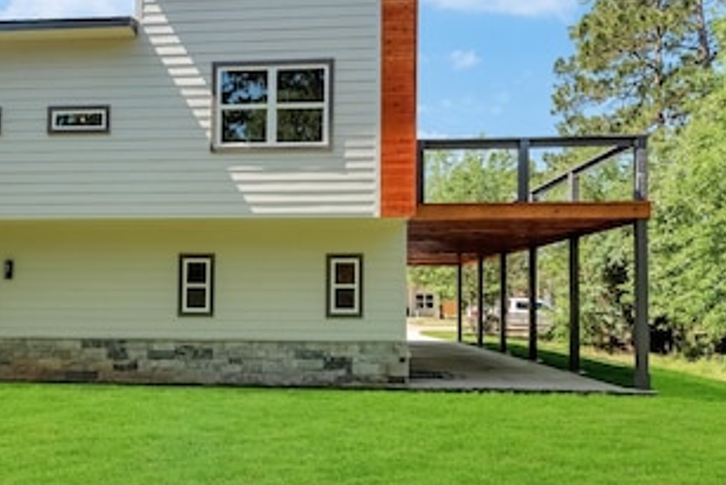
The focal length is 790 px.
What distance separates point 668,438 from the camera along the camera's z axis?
27.7ft

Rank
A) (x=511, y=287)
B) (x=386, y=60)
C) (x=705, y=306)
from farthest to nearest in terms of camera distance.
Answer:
(x=511, y=287), (x=705, y=306), (x=386, y=60)

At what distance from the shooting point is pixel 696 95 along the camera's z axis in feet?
83.4

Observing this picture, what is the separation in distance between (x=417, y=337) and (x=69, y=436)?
831 inches

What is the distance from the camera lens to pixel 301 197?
11.2 m

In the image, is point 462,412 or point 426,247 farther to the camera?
point 426,247

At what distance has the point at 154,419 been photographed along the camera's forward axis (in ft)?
27.7

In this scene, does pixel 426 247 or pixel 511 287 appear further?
pixel 511 287

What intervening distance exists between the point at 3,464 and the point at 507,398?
22.8ft

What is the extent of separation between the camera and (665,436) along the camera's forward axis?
8.59 metres

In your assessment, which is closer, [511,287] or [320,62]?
[320,62]

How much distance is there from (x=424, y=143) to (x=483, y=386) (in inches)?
147

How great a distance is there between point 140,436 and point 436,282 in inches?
1148

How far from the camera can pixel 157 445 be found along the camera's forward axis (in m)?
7.03

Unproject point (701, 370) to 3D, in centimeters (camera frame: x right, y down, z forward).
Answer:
(742, 284, 1906)

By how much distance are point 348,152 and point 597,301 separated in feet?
46.1

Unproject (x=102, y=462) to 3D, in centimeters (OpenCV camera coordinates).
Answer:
(-215, 182, 629)

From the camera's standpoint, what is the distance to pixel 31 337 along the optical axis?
11869mm

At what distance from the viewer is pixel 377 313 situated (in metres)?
12.0

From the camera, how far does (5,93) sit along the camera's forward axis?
442 inches

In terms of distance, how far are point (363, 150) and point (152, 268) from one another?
3.79 metres

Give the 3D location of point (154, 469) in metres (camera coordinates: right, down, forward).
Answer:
(-1.67, 1.81, 6.12)

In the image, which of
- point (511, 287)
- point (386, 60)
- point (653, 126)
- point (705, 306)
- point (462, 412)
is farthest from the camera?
point (511, 287)
